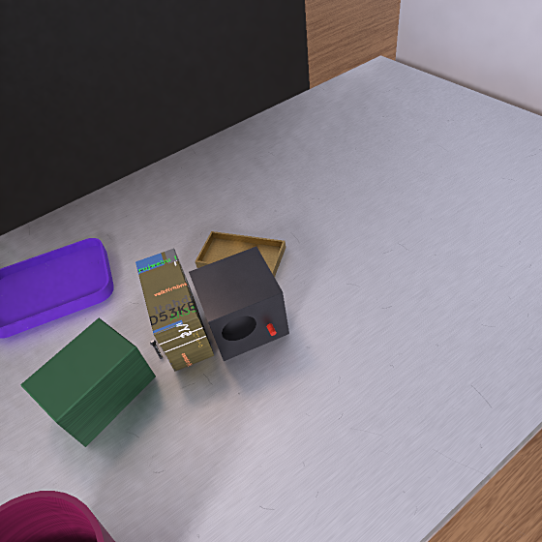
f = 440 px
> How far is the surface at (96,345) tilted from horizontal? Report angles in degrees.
0
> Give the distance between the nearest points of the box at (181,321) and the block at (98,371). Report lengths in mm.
16
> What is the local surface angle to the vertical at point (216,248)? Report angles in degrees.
90
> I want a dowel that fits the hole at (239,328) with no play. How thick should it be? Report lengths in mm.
29
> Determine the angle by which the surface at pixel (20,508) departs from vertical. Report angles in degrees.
9
